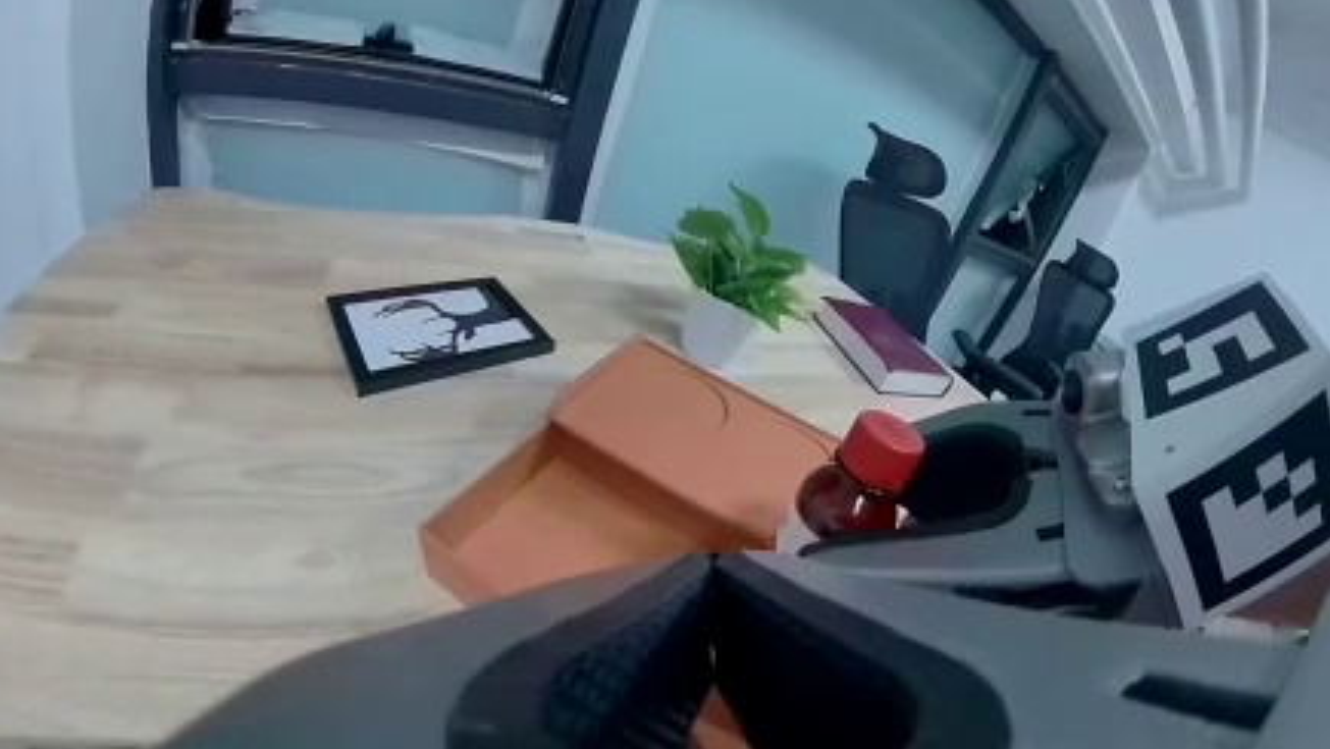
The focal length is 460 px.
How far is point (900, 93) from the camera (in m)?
1.39
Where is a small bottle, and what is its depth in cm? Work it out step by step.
Position in the image: (851, 493)
Edge pixels: (811, 471), (897, 511)
Apparent size = √((897 − 811)² + (511 − 471)²) = 95 px
Actual size ≈ 3.9 cm
Distance from the camera = focal length × actual size ÷ apparent size = 460 × 3.9 ÷ 95 = 18.9 cm
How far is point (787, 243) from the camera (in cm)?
154.3
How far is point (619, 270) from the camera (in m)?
0.74
